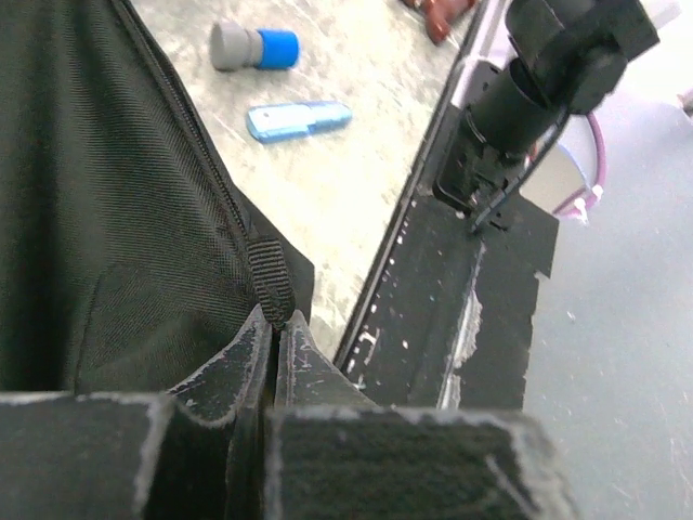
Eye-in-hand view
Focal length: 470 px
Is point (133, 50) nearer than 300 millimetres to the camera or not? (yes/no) Yes
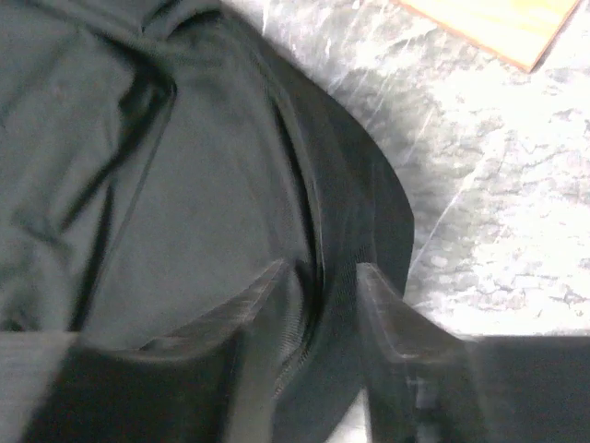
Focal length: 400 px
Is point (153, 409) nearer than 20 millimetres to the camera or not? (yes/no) No
